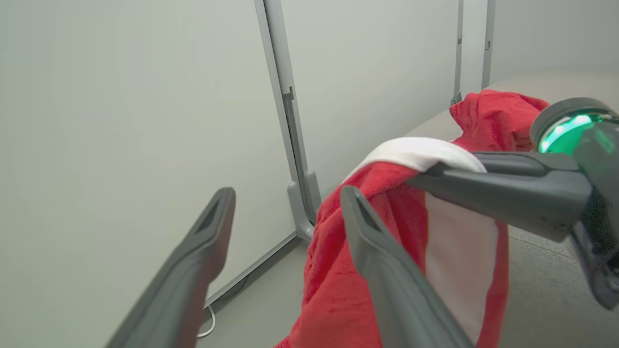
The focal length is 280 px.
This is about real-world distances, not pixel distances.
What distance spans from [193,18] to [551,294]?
2.336 ft

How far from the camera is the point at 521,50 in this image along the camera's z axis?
1220mm

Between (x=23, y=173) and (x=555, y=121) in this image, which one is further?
(x=23, y=173)

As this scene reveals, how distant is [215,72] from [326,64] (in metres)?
0.349

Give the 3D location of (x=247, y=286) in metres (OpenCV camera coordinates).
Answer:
(-0.181, 0.330, 0.802)

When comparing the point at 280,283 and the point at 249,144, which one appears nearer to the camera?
the point at 249,144

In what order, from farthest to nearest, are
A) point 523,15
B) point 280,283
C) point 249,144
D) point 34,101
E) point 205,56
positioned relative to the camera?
point 523,15 > point 280,283 > point 249,144 > point 205,56 > point 34,101

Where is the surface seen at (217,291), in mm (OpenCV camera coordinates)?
(-235, 303, 698)

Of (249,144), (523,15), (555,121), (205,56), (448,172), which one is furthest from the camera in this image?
(523,15)

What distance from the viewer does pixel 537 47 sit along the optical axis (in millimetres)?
1169

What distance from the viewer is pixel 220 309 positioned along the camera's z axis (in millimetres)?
739

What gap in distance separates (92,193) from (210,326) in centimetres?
44.2

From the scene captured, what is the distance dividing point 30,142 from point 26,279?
9.03 inches

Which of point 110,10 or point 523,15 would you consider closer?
point 110,10

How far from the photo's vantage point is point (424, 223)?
0.141m

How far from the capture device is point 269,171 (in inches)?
29.35

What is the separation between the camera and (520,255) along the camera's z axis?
0.354 m

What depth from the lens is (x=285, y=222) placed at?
83.2 cm

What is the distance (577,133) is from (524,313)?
1.058ft

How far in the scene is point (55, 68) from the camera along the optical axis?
396 millimetres

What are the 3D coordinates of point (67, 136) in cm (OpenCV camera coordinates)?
(-39.5, -6.2, 42.4)

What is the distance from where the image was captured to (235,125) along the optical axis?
643mm

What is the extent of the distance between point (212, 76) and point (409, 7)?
832mm
